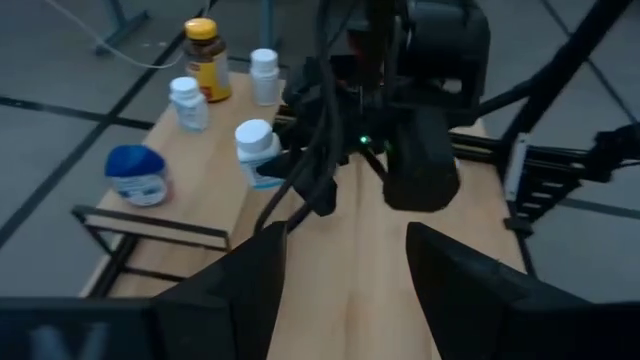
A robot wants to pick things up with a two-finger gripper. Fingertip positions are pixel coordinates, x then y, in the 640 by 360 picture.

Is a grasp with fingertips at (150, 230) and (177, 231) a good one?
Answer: No

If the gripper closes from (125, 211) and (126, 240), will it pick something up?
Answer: No

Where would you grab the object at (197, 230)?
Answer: [[150, 247], [174, 216]]

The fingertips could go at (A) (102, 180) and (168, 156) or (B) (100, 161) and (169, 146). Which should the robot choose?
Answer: A

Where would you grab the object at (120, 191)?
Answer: [[100, 178], [172, 162]]

